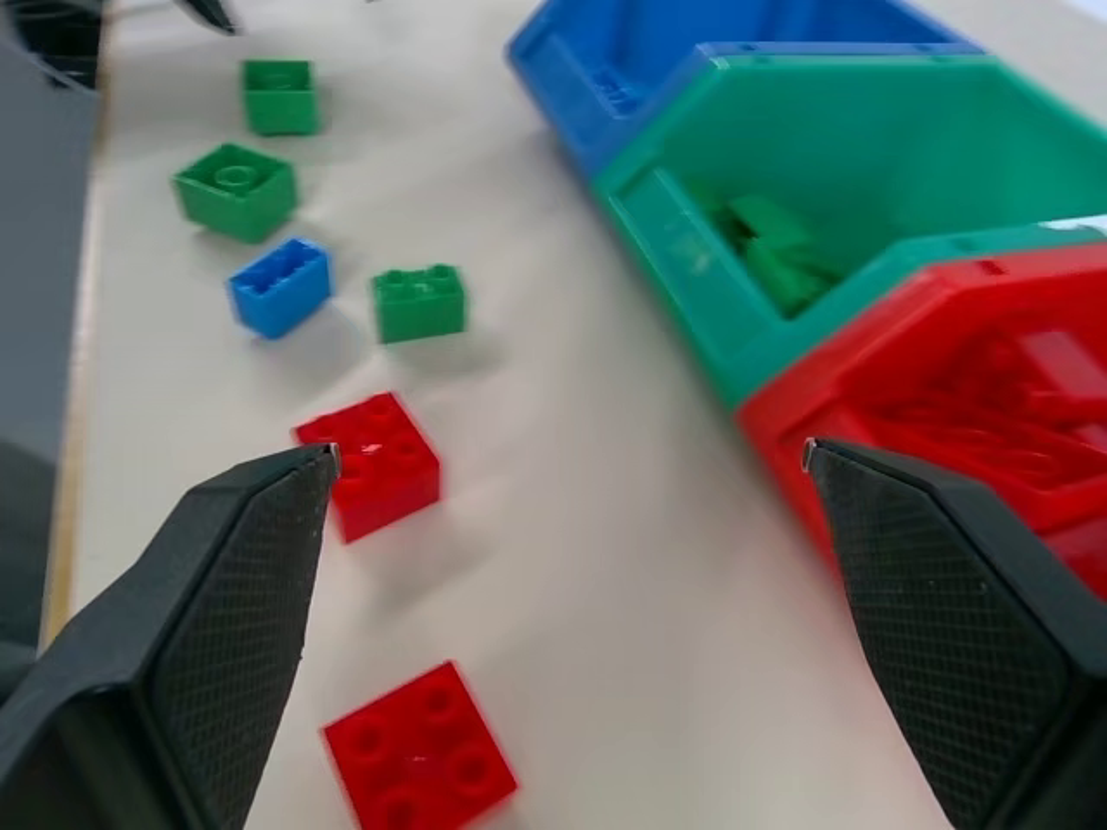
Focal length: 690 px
<question>Counting pixel rows from the top of the image, which of the narrow green block located at (279, 87) or the small blue block located at (279, 289) has the lower row index?
Options: the narrow green block | the small blue block</question>
<answer>the narrow green block</answer>
<question>A hand reaching in from which edge of the photo is more likely to knock the small blue block located at (279, 289), right or left?
Options: left | right</question>
<answer>left</answer>
